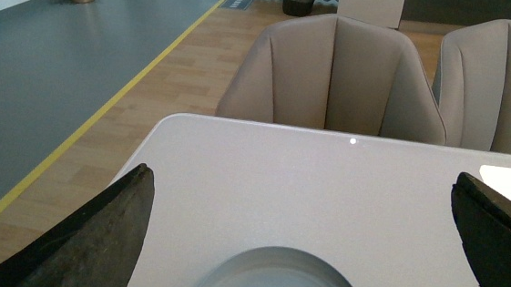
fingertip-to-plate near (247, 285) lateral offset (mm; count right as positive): -34
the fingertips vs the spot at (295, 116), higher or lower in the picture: lower
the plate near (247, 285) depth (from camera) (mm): 437
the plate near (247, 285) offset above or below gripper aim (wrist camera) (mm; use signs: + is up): -340
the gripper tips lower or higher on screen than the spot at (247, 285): higher
